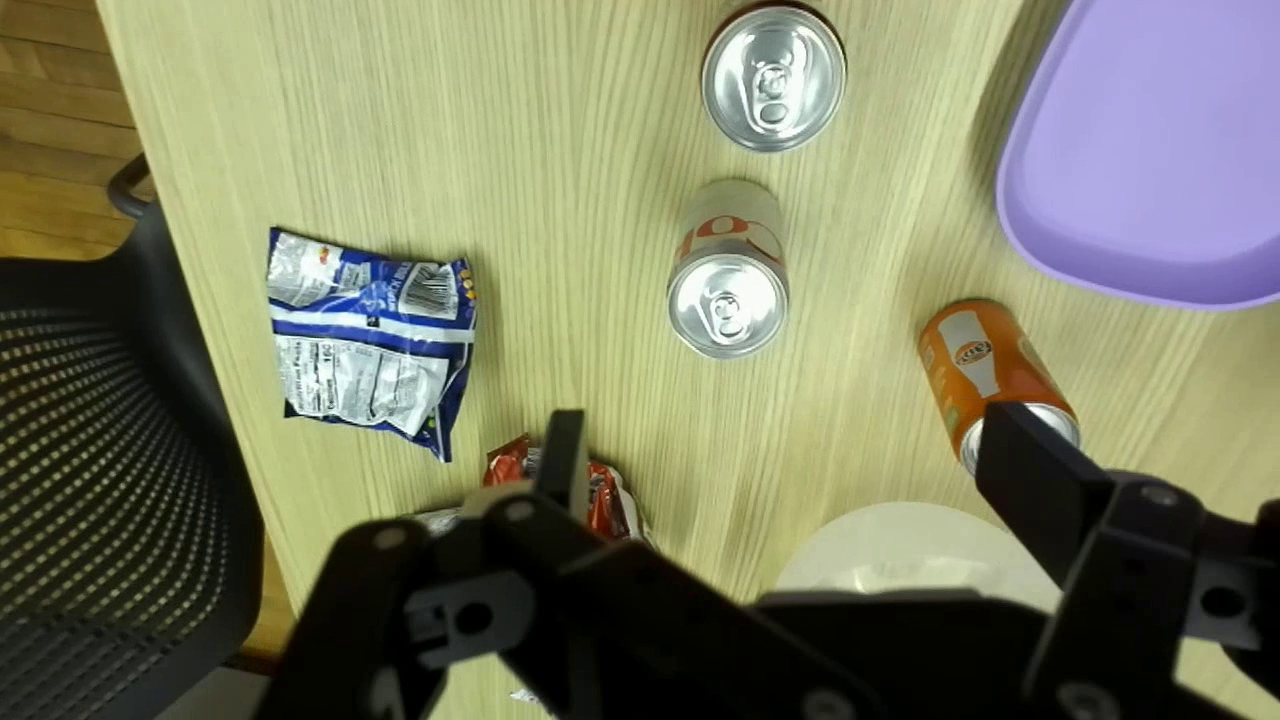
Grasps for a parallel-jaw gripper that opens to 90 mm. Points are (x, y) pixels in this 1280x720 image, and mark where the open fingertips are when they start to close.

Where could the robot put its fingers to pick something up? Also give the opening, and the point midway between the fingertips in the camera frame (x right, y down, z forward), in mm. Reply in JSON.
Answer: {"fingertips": [[650, 273], [808, 283]], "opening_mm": 76, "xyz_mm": [39, -35, 352]}

